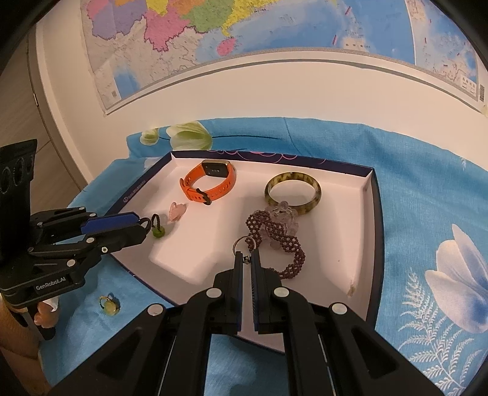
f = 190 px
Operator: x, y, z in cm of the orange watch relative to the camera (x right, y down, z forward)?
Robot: (-3.8, -5.5, 23.8)
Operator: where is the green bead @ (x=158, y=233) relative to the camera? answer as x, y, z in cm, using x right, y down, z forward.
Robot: (-9.6, 2.5, 19.0)
